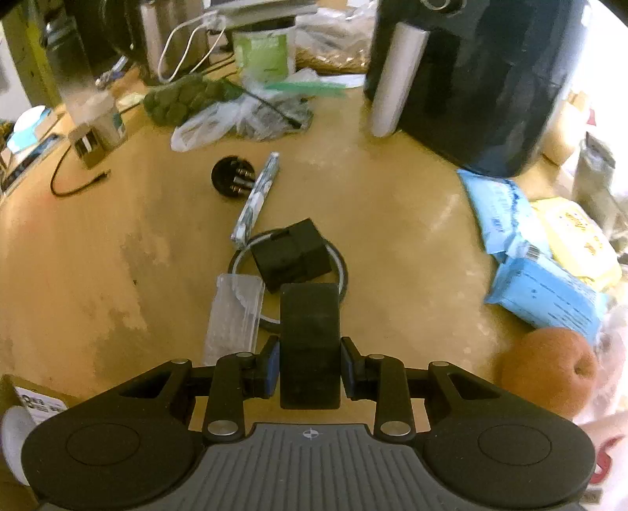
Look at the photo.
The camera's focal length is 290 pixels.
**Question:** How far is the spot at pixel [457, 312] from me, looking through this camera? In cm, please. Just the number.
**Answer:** 21.4

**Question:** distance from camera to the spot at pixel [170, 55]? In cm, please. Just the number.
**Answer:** 39.4

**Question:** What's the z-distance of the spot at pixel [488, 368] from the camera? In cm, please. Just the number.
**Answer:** 19.0

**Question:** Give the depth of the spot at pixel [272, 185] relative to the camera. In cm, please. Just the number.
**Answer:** 27.6

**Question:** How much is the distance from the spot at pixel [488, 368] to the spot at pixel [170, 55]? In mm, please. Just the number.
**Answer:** 660

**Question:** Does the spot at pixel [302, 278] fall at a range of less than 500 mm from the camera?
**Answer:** Yes.

